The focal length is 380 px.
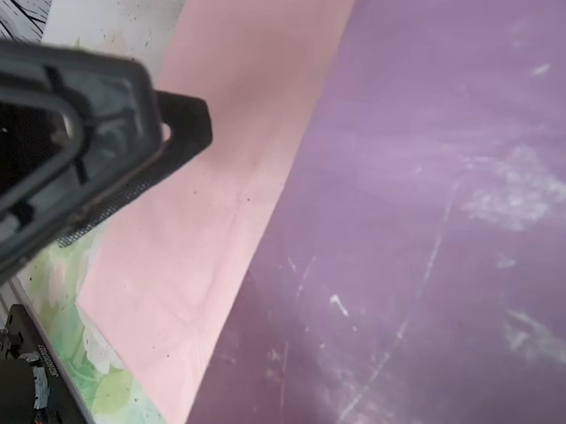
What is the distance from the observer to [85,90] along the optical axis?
2.39 inches

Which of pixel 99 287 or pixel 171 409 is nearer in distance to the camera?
pixel 171 409

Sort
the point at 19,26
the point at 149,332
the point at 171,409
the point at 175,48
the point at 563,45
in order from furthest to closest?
the point at 19,26
the point at 175,48
the point at 149,332
the point at 171,409
the point at 563,45

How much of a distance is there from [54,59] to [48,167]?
0.02 metres

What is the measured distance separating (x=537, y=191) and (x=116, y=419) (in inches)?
11.38

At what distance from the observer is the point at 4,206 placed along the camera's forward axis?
0.197 feet

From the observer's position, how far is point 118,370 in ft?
0.86

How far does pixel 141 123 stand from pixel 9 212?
0.03 metres

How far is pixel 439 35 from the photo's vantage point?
7.9cm

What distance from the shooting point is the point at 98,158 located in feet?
0.20

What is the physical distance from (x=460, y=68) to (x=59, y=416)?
359 millimetres

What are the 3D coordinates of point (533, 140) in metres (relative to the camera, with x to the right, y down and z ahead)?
(0.039, -0.010, 0.071)

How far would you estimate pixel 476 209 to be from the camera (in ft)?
0.25

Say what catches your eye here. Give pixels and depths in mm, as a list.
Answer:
- paper [507, 193]: 73 mm

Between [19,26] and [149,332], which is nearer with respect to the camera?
[149,332]

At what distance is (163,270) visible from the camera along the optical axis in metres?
0.25

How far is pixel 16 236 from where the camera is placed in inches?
2.41

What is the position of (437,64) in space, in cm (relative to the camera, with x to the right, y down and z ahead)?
(2.7, -2.5, 7.9)
